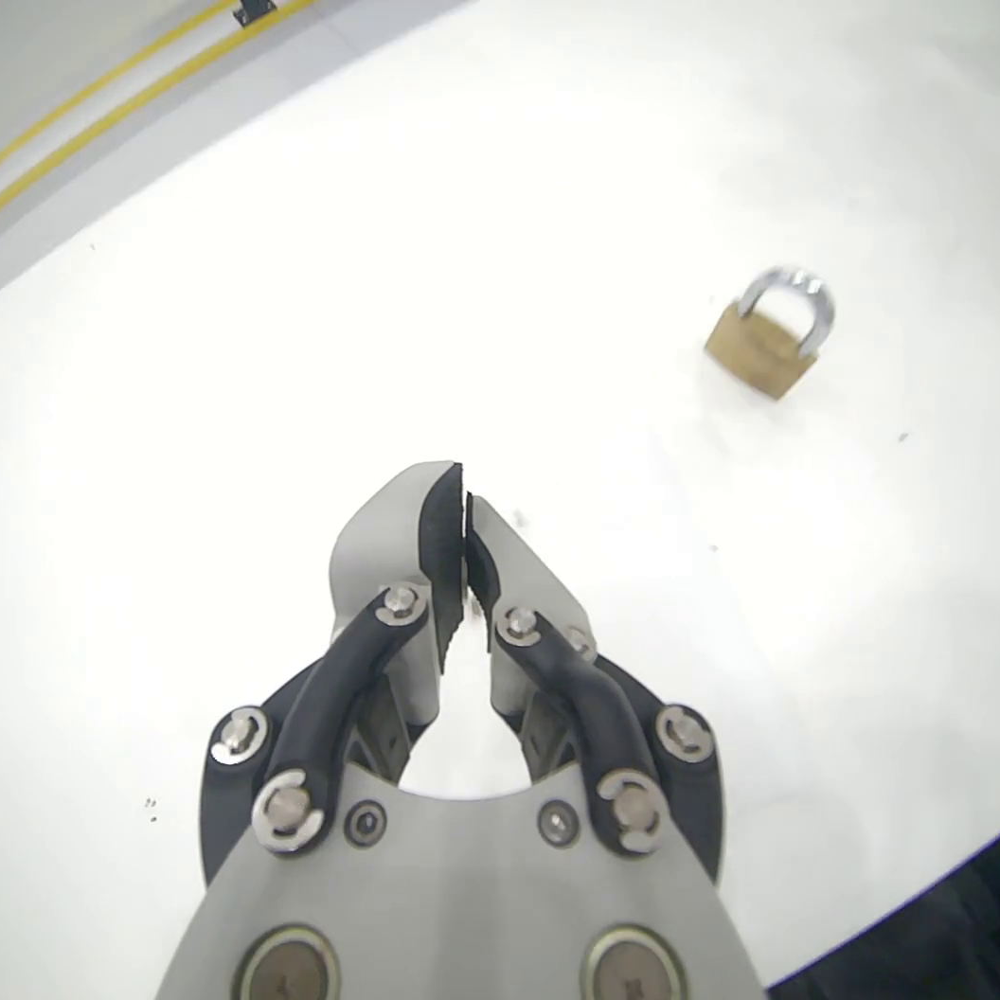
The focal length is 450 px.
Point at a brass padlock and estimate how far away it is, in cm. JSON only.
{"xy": [752, 345], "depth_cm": 20.0}
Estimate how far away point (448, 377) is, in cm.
24.6
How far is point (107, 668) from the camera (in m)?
0.235
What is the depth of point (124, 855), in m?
0.212
